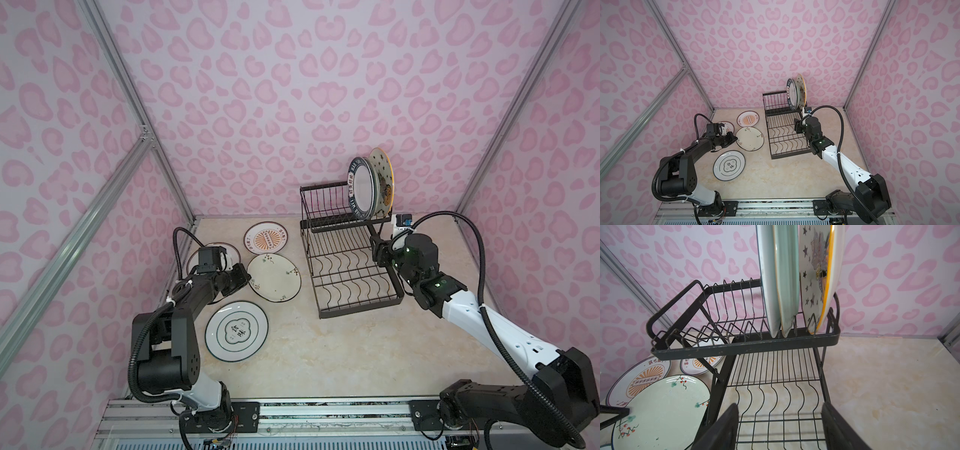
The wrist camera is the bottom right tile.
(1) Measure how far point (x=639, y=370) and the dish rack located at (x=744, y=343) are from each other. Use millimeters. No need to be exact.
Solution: 623
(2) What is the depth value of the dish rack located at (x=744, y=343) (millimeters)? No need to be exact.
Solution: 163
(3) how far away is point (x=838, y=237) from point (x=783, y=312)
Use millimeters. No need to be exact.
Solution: 72
